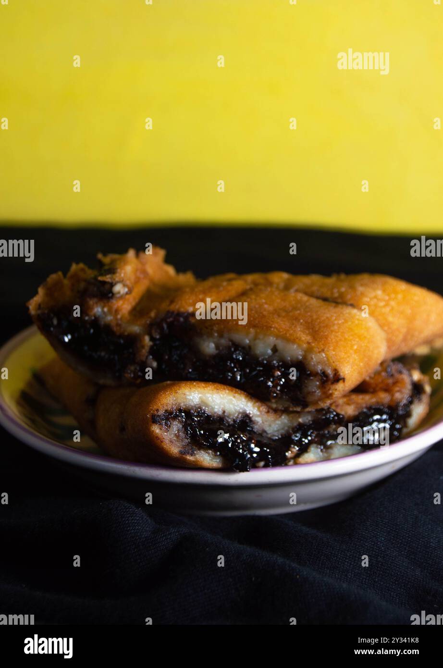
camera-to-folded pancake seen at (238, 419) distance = 34.7 centimeters
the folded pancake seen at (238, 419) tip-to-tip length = 11.7 centimeters
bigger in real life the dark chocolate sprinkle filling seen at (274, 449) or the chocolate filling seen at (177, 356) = The chocolate filling
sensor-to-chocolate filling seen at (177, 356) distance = 36.5 centimeters
